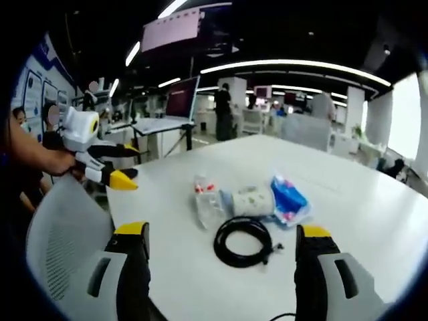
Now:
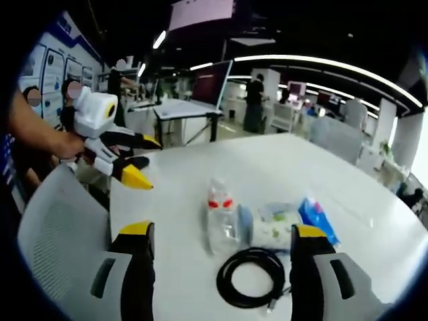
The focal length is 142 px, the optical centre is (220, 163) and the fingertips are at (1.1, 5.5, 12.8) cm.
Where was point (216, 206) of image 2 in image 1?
[201, 190]
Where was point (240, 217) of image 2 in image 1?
[223, 199]
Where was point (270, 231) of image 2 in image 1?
[247, 199]
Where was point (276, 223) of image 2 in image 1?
[250, 193]
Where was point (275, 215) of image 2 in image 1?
[249, 189]
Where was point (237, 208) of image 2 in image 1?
[219, 192]
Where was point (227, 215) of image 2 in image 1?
[211, 196]
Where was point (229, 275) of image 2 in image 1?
[223, 241]
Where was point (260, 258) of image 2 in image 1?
[246, 226]
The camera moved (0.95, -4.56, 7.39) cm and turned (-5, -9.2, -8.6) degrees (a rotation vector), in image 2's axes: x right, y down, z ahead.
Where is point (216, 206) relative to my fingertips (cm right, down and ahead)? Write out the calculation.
In image 1: (201, 190)
Lens distortion: small
Without the rotation = (201, 190) rotated by (5, 9.2, 8.6) degrees = (221, 176)
Shift in y = 176 - 206 = -30 px
Pixels from centre = 176 - 163 = 13 px
Depth = (focal length * move down - pixels from centre * move ahead) / shift = (142 * (-4.56) - 13 * 7.39) / (-30) = (-647.52 - 96.07) / (-30) = -743.59 / (-30) = 24.8 cm
Right of the camera: about -0.7 cm
Down from the camera: about 7.7 cm
Offset = (right, down, depth) - fingertips = (-0.7, 7.7, 24.8) - (1.1, 5.5, 12.8) = (-1.8, 2.2, 12.0) cm
Would closing now pinch that exact spot? no
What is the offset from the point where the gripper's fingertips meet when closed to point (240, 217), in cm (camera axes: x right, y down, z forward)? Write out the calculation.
In image 1: (223, 199)
Lens distortion: too large to triangulate
Depth: about 26.4 cm
Right of the camera: about 4.0 cm
Down from the camera: about 10.8 cm
Offset = (right, down, depth) - fingertips = (4.0, 10.8, 26.4) - (1.1, 5.5, 12.8) = (2.9, 5.3, 13.6) cm
Would closing now pinch that exact spot? no
